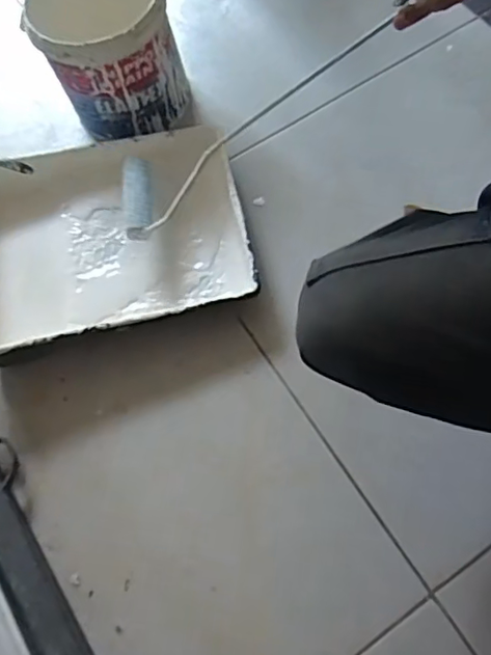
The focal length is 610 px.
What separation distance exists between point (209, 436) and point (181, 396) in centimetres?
6.4

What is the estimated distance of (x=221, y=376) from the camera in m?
0.76

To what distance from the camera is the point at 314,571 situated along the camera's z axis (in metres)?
0.67

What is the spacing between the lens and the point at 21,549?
690 mm

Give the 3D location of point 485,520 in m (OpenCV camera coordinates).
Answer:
(0.261, 0.209, 0.659)

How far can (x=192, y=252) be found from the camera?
2.640 feet

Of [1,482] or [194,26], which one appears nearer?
[1,482]

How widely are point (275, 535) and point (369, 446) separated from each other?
143 millimetres

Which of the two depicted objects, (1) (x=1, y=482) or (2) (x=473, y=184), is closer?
(1) (x=1, y=482)

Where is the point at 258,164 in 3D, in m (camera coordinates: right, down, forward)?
(0.020, -0.236, 0.860)

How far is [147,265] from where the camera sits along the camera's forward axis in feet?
2.65

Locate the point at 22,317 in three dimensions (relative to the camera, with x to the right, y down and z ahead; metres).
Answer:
(-0.279, -0.015, 0.792)

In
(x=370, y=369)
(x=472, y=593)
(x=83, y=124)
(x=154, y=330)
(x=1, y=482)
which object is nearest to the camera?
(x=370, y=369)

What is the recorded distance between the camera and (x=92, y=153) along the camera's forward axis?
0.84m

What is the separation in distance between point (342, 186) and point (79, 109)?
15.94 inches

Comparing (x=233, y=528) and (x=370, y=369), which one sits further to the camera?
(x=233, y=528)

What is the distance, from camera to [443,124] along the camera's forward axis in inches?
34.09

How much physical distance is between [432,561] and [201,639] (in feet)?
0.84

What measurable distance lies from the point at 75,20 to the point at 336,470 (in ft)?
2.30

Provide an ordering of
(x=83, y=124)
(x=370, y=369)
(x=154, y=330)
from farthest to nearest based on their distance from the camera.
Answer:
(x=83, y=124)
(x=154, y=330)
(x=370, y=369)

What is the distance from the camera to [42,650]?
25.45 inches

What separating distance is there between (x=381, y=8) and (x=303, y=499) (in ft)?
2.59

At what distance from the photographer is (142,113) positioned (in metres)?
0.87
